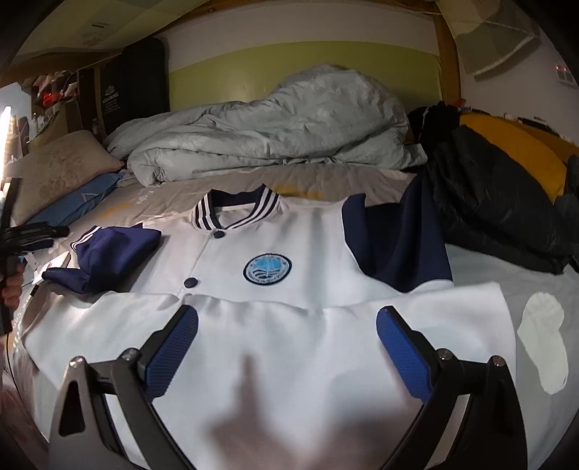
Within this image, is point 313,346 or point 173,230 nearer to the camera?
point 313,346

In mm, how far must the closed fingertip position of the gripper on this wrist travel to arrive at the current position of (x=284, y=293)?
90

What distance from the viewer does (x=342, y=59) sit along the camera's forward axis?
2.430ft

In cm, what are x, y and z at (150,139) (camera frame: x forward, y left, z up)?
(69.0, 55.5, 41.5)

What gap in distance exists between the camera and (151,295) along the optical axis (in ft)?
0.654

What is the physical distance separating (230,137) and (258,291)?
0.594 metres

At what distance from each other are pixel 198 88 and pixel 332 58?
2.224 ft

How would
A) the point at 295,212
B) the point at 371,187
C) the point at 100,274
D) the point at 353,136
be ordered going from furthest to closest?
the point at 353,136 > the point at 371,187 > the point at 295,212 > the point at 100,274

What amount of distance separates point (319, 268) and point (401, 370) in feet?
0.549

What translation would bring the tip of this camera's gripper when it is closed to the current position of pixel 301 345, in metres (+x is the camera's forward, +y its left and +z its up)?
(0.030, -0.010, -0.044)

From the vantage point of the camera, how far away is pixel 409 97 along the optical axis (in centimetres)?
79.8

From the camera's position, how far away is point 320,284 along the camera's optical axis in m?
0.220

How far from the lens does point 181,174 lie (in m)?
0.672

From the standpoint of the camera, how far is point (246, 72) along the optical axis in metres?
0.813

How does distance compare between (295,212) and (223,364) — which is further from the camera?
(295,212)

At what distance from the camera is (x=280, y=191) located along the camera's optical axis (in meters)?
0.503

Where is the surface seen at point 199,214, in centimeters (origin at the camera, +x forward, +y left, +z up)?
(42.6, 18.2, 5.7)

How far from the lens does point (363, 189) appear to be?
46.1cm

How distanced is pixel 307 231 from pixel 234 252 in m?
0.106

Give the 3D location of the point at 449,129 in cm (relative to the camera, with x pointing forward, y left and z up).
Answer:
(57.0, -59.6, 41.6)

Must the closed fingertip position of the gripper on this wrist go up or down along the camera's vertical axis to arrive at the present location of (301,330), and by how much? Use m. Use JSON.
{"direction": "down", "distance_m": 0.034}

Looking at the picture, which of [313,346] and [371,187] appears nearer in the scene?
[313,346]

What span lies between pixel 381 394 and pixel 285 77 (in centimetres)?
112.6

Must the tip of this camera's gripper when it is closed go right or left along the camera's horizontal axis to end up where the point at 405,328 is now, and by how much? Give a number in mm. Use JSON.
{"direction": "right", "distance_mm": 53}

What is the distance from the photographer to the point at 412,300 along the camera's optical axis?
0.132 m

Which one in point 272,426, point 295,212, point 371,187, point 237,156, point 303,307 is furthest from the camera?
point 237,156

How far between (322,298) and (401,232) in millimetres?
137
